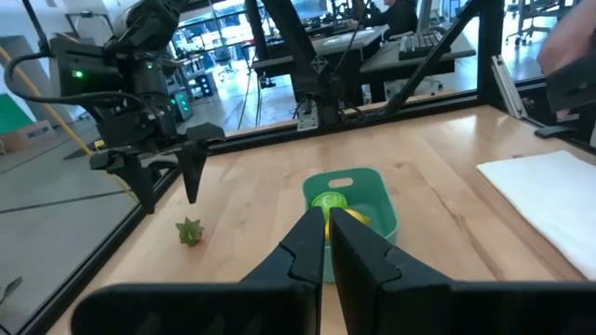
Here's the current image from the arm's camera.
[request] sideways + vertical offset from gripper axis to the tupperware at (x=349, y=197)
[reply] right 5.8 cm, down 12.7 cm
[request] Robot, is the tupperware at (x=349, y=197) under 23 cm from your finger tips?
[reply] no
